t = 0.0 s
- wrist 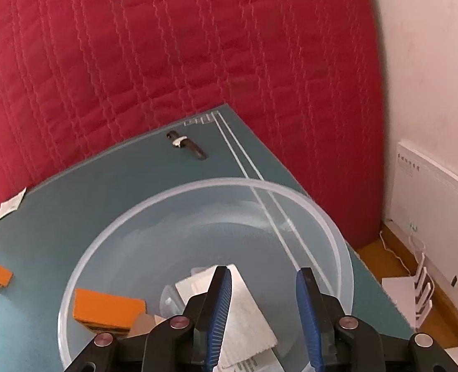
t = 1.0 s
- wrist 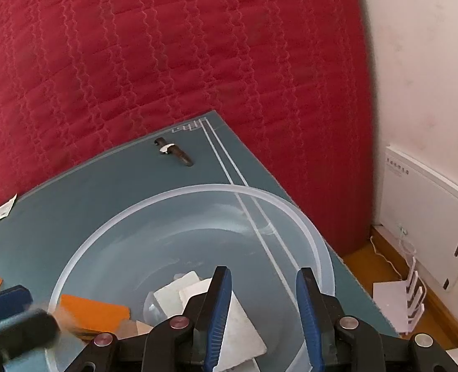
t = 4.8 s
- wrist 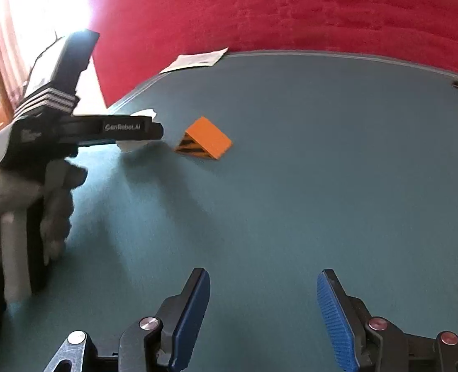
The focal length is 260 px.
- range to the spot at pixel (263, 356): 4.3 inches
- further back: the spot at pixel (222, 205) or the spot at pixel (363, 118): the spot at pixel (363, 118)
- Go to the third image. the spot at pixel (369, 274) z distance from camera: 5.0 inches
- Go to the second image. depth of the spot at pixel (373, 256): 37.2 inches
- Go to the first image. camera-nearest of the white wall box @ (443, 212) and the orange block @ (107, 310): the orange block
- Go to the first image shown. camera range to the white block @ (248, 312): 4.9 inches
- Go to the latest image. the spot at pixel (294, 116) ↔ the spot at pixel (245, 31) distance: 15.0 inches
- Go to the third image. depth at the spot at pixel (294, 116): 11.0 inches
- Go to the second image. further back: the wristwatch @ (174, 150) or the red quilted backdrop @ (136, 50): the red quilted backdrop
